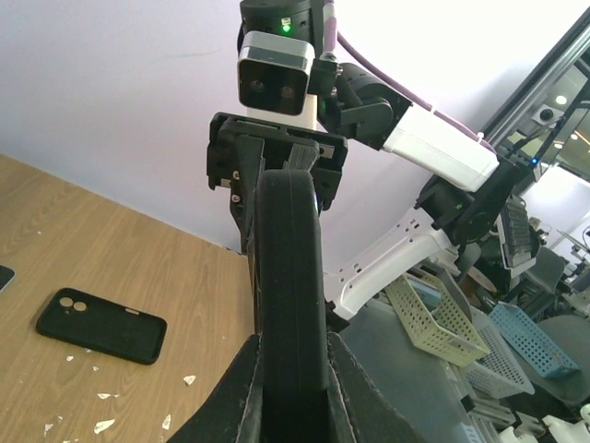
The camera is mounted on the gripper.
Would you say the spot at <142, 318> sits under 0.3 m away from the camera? no
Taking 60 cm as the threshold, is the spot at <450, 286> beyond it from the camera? yes
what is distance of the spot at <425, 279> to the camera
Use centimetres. 109.9
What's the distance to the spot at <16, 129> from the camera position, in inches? 26.7
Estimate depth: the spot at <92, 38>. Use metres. 0.617
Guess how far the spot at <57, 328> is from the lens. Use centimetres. 43.8
